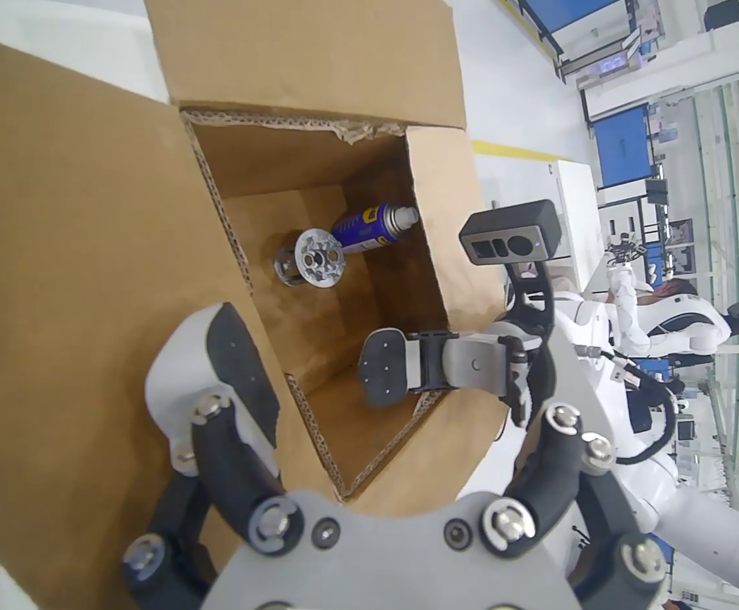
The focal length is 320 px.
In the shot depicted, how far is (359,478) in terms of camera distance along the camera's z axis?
0.686ft

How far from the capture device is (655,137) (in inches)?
177.03

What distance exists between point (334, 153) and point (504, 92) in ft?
10.44

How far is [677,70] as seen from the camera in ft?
12.15

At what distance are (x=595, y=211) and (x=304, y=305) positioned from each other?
6.726 ft

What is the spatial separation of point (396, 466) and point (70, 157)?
239 mm

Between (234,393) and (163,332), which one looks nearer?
(234,393)

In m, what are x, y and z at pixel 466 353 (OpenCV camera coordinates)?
(0.073, 0.036, 0.231)

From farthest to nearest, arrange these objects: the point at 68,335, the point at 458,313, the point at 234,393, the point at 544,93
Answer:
1. the point at 544,93
2. the point at 458,313
3. the point at 68,335
4. the point at 234,393

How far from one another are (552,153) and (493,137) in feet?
5.46

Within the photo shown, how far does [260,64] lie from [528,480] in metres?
0.22

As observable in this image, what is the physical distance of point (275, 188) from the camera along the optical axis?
0.32 metres

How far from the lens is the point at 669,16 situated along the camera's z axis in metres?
3.39

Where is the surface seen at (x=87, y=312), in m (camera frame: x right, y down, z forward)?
(-0.101, 0.003, 0.114)

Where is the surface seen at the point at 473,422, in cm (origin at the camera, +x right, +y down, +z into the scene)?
(10.1, 11.4, 29.3)

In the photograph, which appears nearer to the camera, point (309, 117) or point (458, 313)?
point (309, 117)

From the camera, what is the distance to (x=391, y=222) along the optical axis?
0.31m

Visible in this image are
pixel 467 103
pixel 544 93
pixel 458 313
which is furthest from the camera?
pixel 544 93

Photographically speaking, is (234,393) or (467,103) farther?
(467,103)

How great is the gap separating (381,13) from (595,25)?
5.22 metres

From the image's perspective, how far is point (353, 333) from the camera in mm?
408

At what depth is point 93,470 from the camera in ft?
0.35

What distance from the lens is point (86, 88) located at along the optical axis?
118 millimetres
